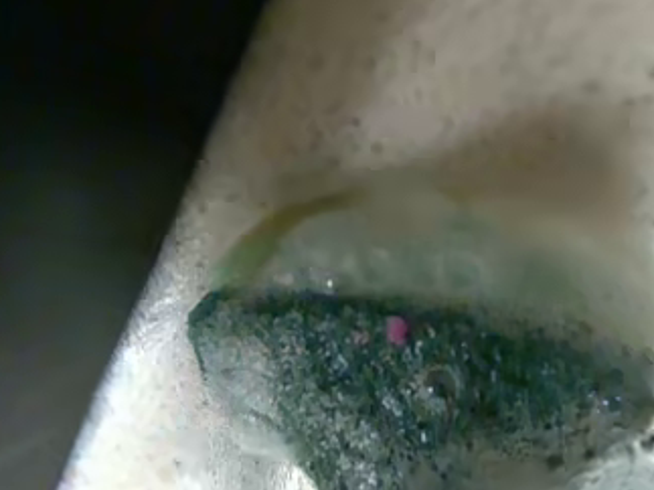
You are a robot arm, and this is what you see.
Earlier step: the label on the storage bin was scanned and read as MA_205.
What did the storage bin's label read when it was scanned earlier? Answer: MA_205
what's the real distance pixel x=260, y=55 to the point @ x=436, y=397
I need it in centimeters. Answer: Straight line: 5.2 cm.
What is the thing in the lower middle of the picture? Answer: It's a dark green, rough-textured object with pale speckles, but I can't tell exactly what it is.
Depth to pixel x=444, y=47, please. I need it in centimeters. Answer: 8.4 cm from the camera.
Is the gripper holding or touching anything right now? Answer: I can't clearly make out a gripper in this view, so I can't tell whether it's holding anything.
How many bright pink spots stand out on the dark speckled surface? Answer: One.
Give me the depth of the point @ x=436, y=397. I need it in centimeters. Answer: The point @ x=436, y=397 sits about 7.1 cm away.
